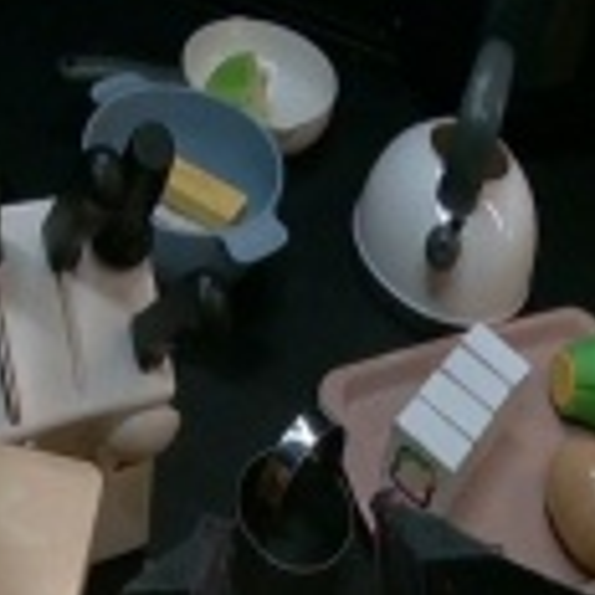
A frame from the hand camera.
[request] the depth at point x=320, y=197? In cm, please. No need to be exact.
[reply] 64 centimeters.
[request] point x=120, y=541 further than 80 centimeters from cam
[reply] No.
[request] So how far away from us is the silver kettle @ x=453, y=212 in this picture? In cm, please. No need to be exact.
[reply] 54 centimeters.
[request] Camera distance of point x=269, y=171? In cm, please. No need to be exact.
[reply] 58 centimeters.
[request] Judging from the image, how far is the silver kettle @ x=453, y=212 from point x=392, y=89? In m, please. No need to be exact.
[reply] 0.24 meters.
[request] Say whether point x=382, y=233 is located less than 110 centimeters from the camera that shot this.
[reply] Yes.
